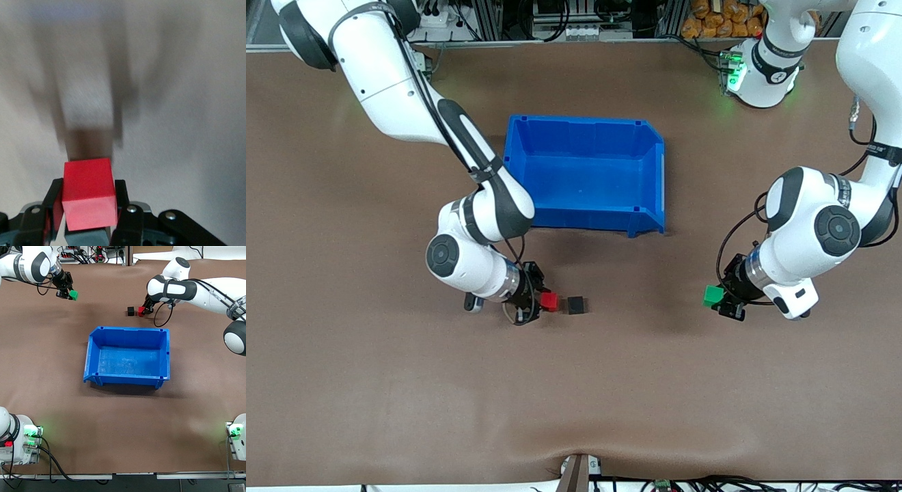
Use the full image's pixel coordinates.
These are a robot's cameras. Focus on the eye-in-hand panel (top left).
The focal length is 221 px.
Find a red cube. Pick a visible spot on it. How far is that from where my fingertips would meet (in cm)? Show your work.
Where the fingertips would meet: at (89, 190), depth ≈ 16.4 cm
Red cube: at (88, 194), depth ≈ 14.1 cm
Ahead = object depth − fingertip depth = 14.1 − 16.4 = -2.3 cm
Right of the fingertips ≈ 0.1 cm
Down from the fingertips ≈ -0.6 cm
Straight-line distance = √(ahead² + right² + down²) = √((-2.3)² + 0.1² + (-0.6)²) = 2.4 cm
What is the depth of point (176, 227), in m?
0.100
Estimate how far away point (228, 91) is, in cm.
16.7
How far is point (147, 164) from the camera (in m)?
0.202
